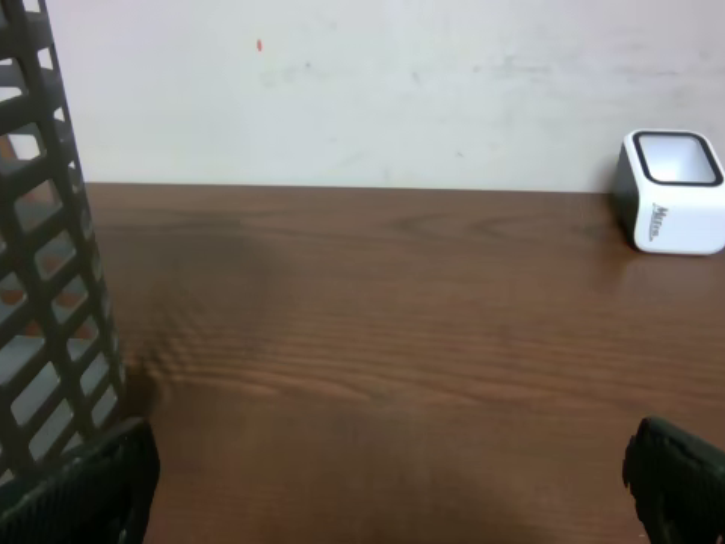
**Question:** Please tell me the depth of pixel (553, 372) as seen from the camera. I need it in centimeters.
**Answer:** 32.7

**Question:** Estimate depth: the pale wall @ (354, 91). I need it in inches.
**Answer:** 22.0

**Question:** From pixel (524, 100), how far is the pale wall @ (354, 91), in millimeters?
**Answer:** 191

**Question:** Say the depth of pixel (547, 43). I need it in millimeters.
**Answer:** 500

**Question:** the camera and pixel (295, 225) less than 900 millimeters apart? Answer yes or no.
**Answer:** yes

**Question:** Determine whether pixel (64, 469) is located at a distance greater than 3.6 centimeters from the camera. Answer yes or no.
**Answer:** yes

